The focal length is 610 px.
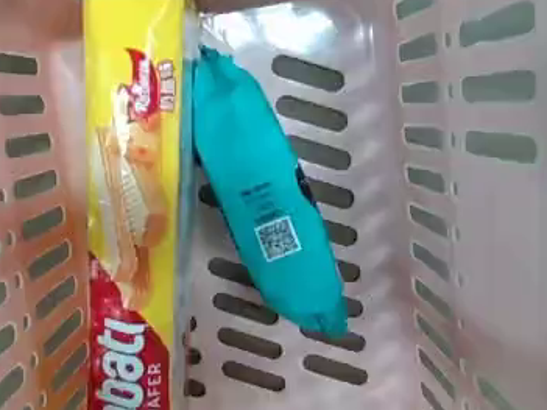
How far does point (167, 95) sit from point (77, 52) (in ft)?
0.364

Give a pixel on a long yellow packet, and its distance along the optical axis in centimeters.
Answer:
(131, 357), 20.1 centimeters

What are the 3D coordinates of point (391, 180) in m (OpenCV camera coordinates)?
(0.053, -0.011, 0.286)

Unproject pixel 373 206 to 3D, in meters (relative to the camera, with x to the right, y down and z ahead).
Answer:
(0.046, 0.001, 0.294)

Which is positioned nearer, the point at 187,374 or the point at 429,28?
the point at 429,28

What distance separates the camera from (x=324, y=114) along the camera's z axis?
0.287 metres

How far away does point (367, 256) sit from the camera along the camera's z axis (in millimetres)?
298

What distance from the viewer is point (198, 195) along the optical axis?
0.950 feet

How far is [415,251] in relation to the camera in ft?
0.904

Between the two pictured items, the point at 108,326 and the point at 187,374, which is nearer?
the point at 108,326

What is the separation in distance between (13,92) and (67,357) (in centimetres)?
11.8

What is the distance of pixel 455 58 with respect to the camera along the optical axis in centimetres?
20.7

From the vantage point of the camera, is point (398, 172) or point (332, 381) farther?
point (332, 381)

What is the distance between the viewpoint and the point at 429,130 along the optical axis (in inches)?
9.43

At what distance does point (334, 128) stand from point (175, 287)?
121 mm

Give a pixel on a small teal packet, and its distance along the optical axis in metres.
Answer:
(259, 214), 0.245 metres

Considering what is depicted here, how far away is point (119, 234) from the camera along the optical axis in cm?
19.5

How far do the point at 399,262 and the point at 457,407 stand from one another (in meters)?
0.072

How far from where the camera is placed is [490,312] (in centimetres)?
20.4
